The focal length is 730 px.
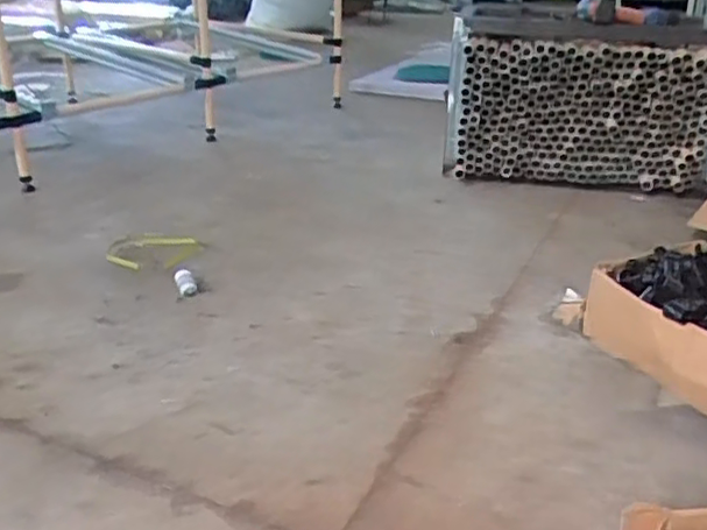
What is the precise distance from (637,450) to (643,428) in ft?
0.202

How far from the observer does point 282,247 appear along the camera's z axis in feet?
5.284

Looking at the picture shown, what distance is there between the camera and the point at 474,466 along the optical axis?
99.2 centimetres

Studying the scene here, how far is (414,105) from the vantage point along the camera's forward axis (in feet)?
9.287

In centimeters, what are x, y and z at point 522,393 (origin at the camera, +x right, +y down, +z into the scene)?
(26.7, 20.2, 114.0)

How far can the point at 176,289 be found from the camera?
4.643 ft

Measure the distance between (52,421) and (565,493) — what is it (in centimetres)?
72.3

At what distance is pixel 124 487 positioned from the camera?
0.942 metres

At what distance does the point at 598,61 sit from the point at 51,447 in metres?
1.587

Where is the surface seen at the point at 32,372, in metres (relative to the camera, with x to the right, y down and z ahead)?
(-0.508, 0.169, 1.161)

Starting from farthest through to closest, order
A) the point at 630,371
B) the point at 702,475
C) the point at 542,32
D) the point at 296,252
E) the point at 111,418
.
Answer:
the point at 542,32
the point at 296,252
the point at 630,371
the point at 111,418
the point at 702,475

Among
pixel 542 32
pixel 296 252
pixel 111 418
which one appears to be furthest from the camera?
pixel 542 32

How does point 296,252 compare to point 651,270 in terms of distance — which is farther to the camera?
point 296,252

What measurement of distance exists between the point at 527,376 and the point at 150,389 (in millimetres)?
597

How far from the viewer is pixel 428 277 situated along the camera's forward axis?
146.1 cm

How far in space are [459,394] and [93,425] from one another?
54.7 centimetres

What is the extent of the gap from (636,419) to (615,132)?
1.071 metres

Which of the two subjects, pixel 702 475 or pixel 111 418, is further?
pixel 111 418

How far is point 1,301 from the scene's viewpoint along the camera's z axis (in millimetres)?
1366

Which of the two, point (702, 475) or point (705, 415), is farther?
point (705, 415)

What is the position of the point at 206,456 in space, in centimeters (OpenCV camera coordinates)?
(-20.1, 26.2, 100.0)

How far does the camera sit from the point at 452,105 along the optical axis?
181.9cm

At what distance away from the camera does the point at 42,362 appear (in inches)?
46.54
